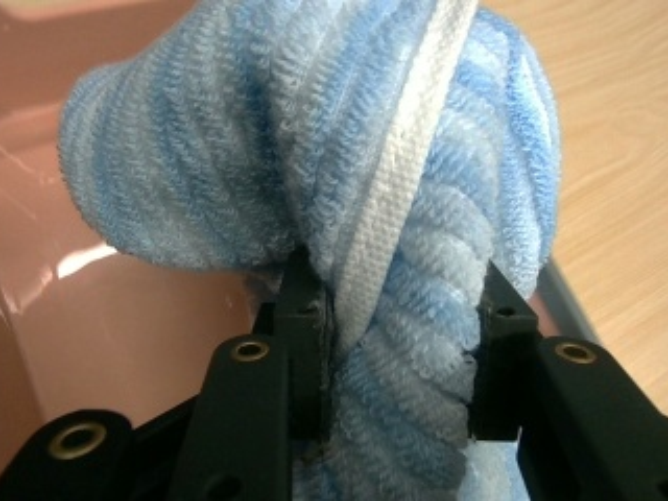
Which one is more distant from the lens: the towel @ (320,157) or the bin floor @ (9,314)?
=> The bin floor
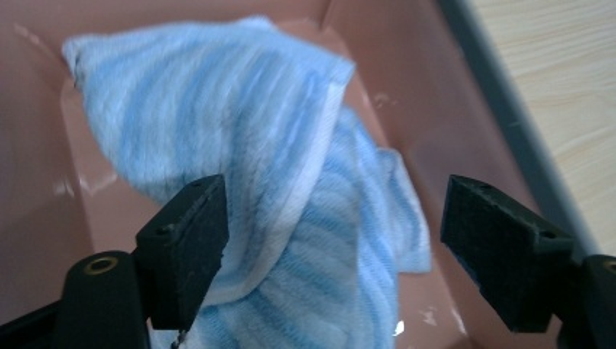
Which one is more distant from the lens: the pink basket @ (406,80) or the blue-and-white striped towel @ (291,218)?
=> The pink basket
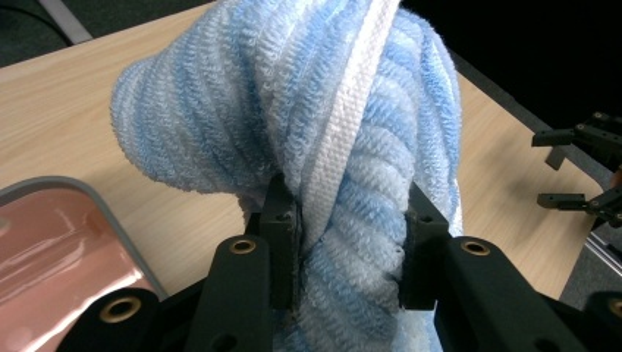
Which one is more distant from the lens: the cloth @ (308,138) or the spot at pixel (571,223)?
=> The spot at pixel (571,223)
